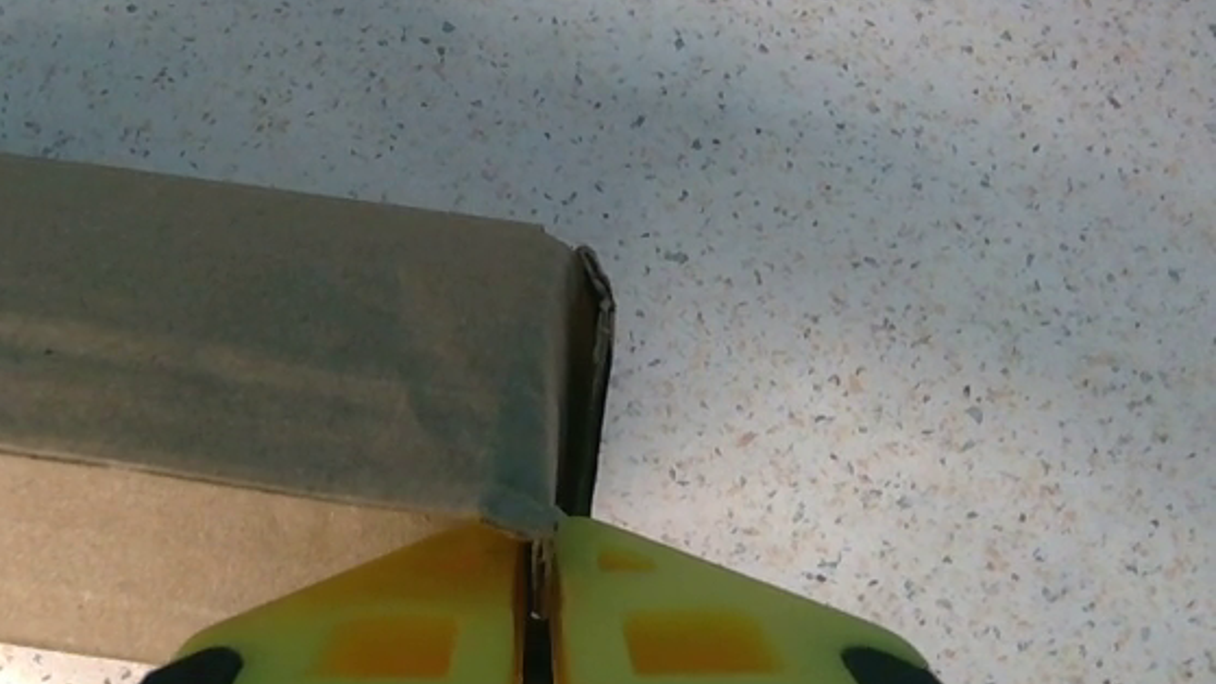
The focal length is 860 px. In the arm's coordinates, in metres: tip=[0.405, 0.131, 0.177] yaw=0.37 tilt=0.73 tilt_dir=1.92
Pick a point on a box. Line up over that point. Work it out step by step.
Box: pixel (171, 297)
Spot straight below the gripper: (524, 506)
Offset right in the image ≈ -0.039 m
Offset up in the image ≈ 0.028 m
Image right, in the arm's axes = (cos(yaw), sin(yaw)) = (cos(0.37), sin(0.37)) = (0.932, 0.362)
Image up, in the arm's axes = (-sin(yaw), cos(yaw)) = (-0.362, 0.932)
Move = offset right × image right + offset up × image up = -0.039 × (0.932, 0.362) + 0.028 × (-0.362, 0.932) = (-0.046, 0.012) m
New position = tip + move = (0.405, 0.131) + (-0.046, 0.012) = (0.359, 0.143) m
Length of the move = √((-0.046)² + 0.012²) = 0.048 m
Lined up before the move (within 0.02 m)? 0.048 ≥ 0.02, so no
